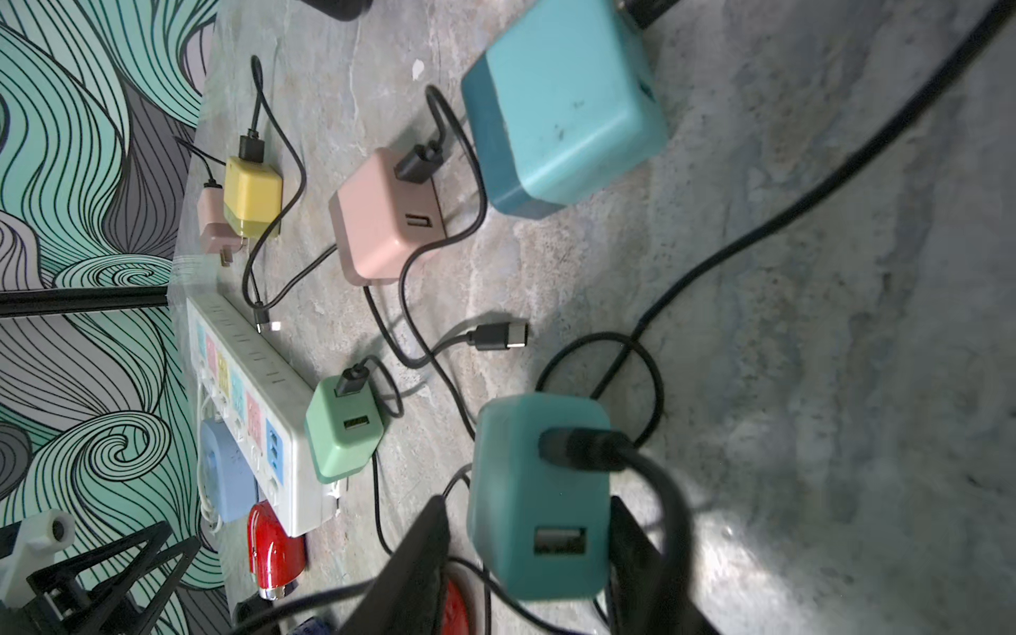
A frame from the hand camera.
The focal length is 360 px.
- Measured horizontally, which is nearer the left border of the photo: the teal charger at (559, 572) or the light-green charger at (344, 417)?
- The light-green charger.
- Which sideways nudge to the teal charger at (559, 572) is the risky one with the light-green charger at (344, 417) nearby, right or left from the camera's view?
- Left.
